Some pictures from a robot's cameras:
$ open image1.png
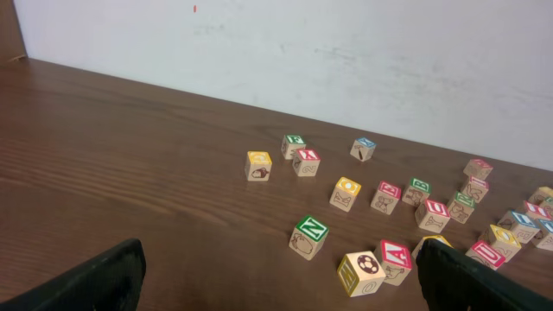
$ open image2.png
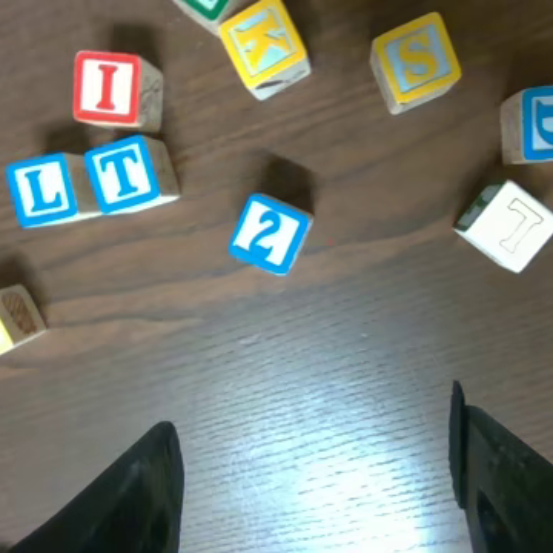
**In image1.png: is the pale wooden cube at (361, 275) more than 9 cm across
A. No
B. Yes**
A.

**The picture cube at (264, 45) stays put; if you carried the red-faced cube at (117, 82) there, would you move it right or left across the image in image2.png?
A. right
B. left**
A.

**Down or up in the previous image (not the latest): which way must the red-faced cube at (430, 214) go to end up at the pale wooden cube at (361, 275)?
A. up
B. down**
B.

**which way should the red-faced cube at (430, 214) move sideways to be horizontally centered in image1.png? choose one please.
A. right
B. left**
B.

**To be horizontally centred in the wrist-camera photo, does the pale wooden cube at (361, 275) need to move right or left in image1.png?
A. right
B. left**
B.

